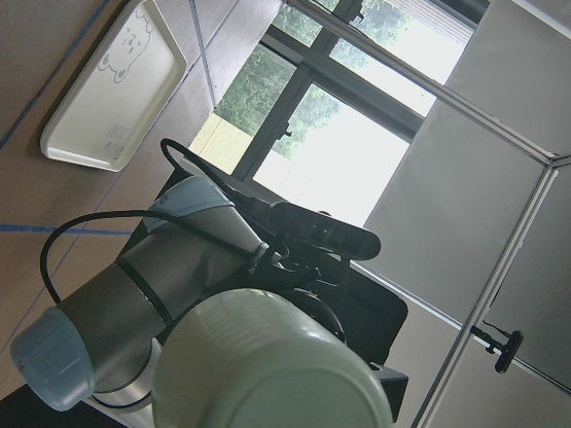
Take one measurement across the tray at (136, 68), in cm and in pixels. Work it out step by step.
True size: about 22.7 cm
Edges: (74, 163), (165, 22)
Size in pixels = sqrt((165 - 74)^2 + (163 - 22)^2) = 168 px
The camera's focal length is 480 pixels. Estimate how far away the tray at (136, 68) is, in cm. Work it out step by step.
Distance from the camera = focal length * true size / size in pixels = 480 * 22.7 / 168 = 64.9 cm
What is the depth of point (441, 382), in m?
1.270
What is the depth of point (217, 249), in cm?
47.2
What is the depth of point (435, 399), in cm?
126.3
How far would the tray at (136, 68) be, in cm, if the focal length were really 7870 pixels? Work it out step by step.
Distance from the camera = focal length * true size / size in pixels = 7870 * 22.7 / 168 = 1063.4 cm
